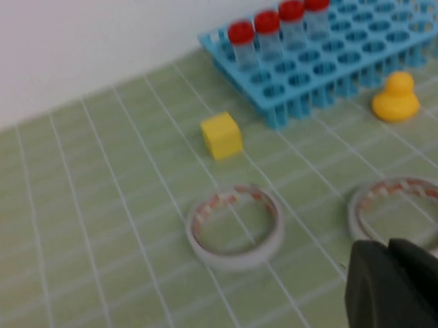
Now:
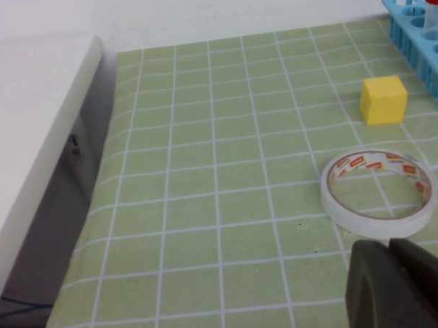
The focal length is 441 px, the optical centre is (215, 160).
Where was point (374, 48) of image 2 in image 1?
[204, 81]
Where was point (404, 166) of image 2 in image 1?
[252, 194]
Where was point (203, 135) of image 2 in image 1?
[68, 215]
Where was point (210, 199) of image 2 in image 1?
[91, 282]
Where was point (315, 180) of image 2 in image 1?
[183, 230]
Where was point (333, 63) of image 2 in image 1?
[173, 105]
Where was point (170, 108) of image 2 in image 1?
[27, 195]
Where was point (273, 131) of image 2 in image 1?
[135, 190]
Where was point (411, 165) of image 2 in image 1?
[257, 192]
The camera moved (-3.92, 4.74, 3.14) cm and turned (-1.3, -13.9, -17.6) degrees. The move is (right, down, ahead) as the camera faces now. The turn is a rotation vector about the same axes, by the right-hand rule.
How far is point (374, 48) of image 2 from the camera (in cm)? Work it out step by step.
Same point in image 1: (204, 81)
Lens distortion: small
With the camera's turn undone = (204, 81) rotated by (1.3, 13.9, 17.6) degrees = (338, 85)
Shift in y = 85 - 48 = 37 px
Pixels from centre = 85 - 160 = -75 px
Depth = (focal length * move down - pixels from centre * move ahead) / shift = (441 * 4.74 - (-75) * 3.14) / 37 = (2090.34 - (-235.5)) / 37 = 2325.84 / 37 = 62.9 cm
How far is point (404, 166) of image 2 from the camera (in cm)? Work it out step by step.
Same point in image 1: (252, 194)
Lens distortion: small
With the camera's turn undone = (252, 194) rotated by (1.3, 13.9, 17.6) degrees = (351, 212)
Shift in x = 351 - 404 = -53 px
Pixels from centre = 351 - 215 = 136 px
Depth = (focal length * move right - pixels from centre * move ahead) / shift = (441 * (-3.92) - 136 * 3.14) / (-53) = (-1728.72 - 427.04) / (-53) = -2155.76 / (-53) = 40.7 cm
